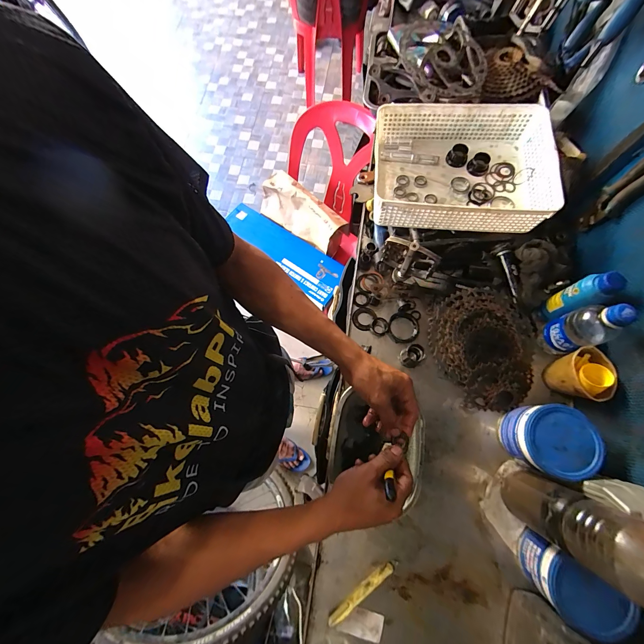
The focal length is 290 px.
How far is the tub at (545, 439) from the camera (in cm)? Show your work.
Edge pixels: (503, 416), (603, 465)
Actual span ≈ 17.9 cm
Span in pixels = sqrt((603 - 503)^2 + (465 - 416)^2) = 111 px
Distance from the camera = focal length * actual span / span in pixels = 290 * 17.9 / 111 = 46.8 cm
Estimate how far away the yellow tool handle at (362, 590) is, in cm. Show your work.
Edge pixels: (327, 624), (394, 561)
Actual span ≈ 14.5 cm
Span in pixels = sqrt((394 - 327)^2 + (624 - 561)^2) = 92 px
Distance from the camera = focal length * actual span / span in pixels = 290 * 14.5 / 92 = 45.7 cm
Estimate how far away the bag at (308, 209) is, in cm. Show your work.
Edge pixels: (262, 185), (341, 236)
Actual span ≈ 33.0 cm
Span in pixels = sqrt((341 - 262)^2 + (236 - 185)^2) = 94 px
Distance from the camera = focal length * actual span / span in pixels = 290 * 33.0 / 94 = 101.8 cm
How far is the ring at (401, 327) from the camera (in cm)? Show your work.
Edge pixels: (403, 311), (403, 344)
Actual span ≈ 6.4 cm
Span in pixels = 344 - 311 = 33 px
Distance from the camera = focal length * actual span / span in pixels = 290 * 6.4 / 33 = 56.2 cm
